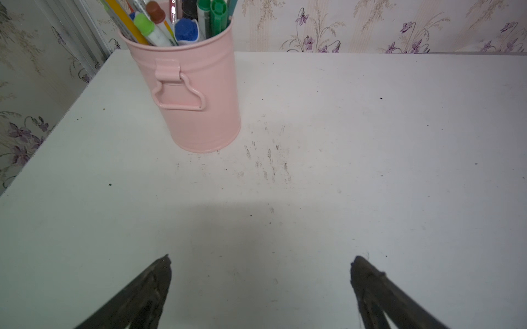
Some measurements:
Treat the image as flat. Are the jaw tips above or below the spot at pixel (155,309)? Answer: above
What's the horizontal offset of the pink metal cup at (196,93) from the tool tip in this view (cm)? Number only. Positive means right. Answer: -5.5
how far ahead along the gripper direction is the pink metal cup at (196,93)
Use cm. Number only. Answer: 10.6
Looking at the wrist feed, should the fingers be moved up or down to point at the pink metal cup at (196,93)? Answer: up
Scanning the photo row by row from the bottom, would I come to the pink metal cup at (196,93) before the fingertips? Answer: no
